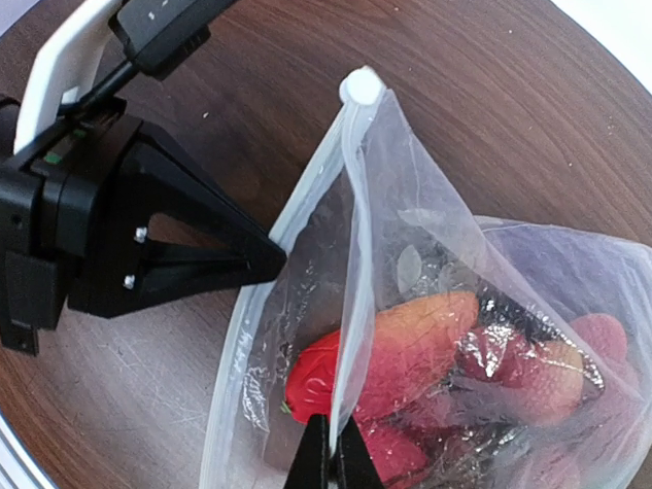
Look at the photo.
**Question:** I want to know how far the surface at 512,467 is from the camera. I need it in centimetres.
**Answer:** 17.3 cm.

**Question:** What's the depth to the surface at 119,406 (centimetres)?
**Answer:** The camera is 18.1 cm from the surface at 119,406.

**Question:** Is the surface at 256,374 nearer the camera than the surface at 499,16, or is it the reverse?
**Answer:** The surface at 256,374 is closer.

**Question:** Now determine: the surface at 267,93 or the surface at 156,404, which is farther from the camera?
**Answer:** Looks like the surface at 267,93.

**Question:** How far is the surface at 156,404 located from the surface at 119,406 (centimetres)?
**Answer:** Roughly 2.7 cm.

